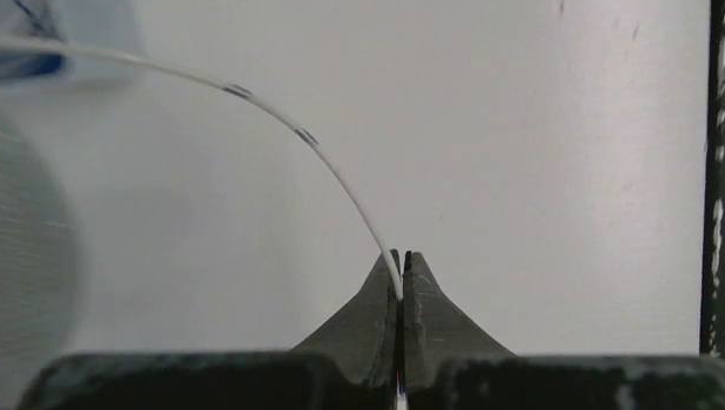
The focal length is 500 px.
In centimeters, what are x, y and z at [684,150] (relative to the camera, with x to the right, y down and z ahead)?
(16.2, -2.7, 23.8)

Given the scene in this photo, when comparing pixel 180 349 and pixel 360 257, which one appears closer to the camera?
pixel 360 257

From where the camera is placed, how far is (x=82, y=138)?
0.28 m

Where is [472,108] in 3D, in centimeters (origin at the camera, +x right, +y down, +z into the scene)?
(5.5, -4.8, 24.7)

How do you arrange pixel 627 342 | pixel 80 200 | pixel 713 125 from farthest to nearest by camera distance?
1. pixel 80 200
2. pixel 627 342
3. pixel 713 125

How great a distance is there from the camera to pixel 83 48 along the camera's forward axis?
265 millimetres

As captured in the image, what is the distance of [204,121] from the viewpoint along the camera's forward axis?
26.7 cm

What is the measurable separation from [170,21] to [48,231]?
0.14m

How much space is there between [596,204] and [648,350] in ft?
0.30

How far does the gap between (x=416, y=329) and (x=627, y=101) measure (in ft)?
0.68

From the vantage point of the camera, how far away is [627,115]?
9.37 inches

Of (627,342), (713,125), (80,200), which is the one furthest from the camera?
(80,200)

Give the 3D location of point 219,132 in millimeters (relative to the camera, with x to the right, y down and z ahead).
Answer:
(-73, -37, 267)

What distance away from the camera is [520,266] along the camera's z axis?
26.5 cm

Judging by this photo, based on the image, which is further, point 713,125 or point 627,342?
point 627,342

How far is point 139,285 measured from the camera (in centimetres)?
29.7

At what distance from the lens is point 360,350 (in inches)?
3.05

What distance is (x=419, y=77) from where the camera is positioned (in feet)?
0.81

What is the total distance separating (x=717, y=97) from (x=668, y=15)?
1.87 inches

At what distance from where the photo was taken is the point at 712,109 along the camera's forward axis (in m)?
0.23

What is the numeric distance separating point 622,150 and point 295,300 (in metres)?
0.19

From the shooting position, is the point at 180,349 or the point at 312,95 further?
the point at 180,349

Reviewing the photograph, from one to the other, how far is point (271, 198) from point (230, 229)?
29mm
